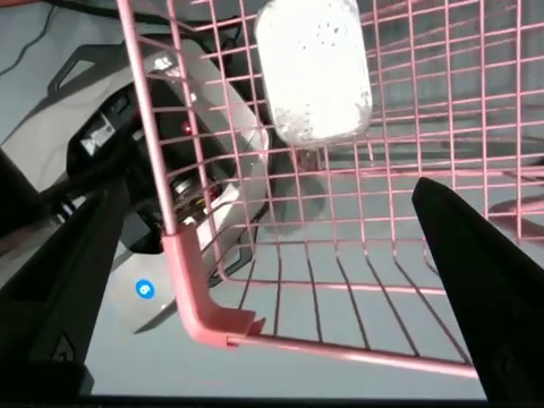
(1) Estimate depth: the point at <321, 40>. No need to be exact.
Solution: It's roughly 0.23 metres from the lens.
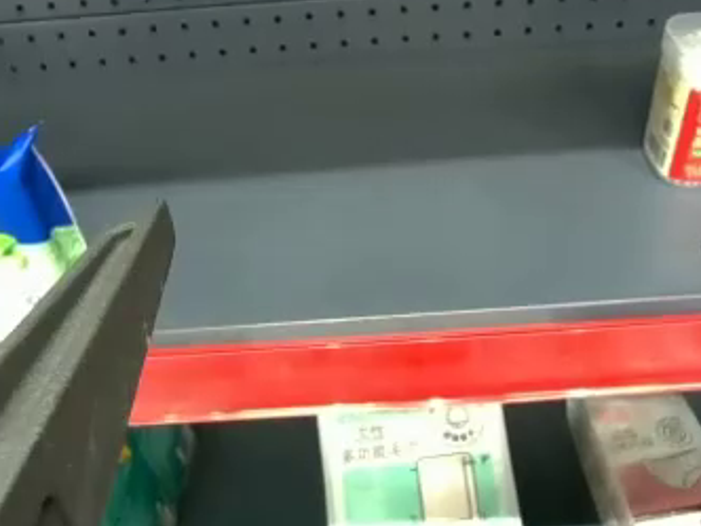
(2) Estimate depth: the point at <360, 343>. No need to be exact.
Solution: It's roughly 0.35 metres from the lens.
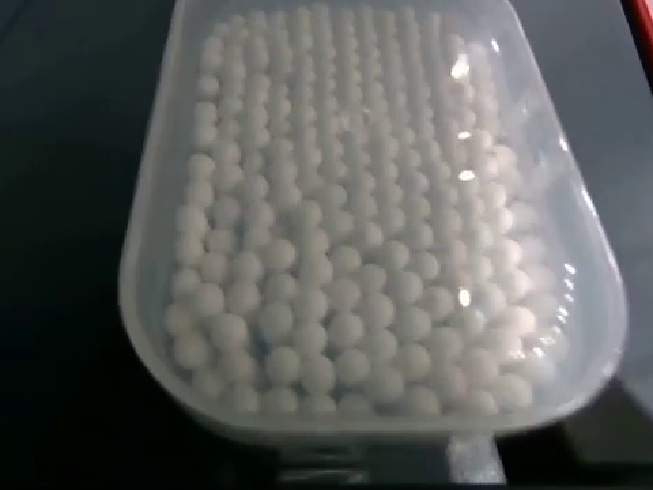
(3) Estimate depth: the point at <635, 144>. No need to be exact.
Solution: It's roughly 0.18 metres from the lens.
